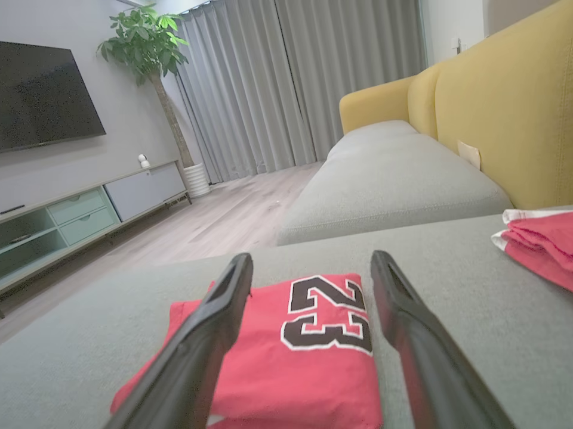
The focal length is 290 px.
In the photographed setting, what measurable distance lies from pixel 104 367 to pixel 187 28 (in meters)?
4.423

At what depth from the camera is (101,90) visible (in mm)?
2923

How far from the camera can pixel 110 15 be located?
3.196 m

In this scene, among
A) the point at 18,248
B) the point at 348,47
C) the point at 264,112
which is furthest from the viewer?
the point at 264,112

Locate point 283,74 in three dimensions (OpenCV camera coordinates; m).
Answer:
(-0.026, -1.704, 3.710)

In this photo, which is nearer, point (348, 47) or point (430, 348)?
point (430, 348)

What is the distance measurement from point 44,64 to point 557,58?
10.198 feet

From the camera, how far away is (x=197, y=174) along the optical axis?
361.2 centimetres

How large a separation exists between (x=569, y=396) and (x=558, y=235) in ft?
0.462

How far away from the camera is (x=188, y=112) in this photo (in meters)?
4.201

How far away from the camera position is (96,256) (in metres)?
2.295

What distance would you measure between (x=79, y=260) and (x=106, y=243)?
1.040ft

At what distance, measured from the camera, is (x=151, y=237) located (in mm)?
2428

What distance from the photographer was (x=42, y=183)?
2.282m

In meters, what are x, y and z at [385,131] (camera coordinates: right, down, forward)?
(0.662, -0.556, 1.967)

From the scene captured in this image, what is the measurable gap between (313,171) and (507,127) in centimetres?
270.4

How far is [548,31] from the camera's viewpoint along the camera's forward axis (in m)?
0.471

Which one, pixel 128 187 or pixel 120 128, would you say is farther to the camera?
pixel 120 128

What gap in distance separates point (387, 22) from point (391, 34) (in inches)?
5.01

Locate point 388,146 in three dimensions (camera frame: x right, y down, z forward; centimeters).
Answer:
(44.7, -29.5, 127.7)

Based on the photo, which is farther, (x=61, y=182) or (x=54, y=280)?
(x=61, y=182)

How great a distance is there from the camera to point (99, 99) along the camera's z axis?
9.490 ft

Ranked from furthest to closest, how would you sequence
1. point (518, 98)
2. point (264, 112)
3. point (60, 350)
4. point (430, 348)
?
point (264, 112) > point (518, 98) > point (60, 350) > point (430, 348)
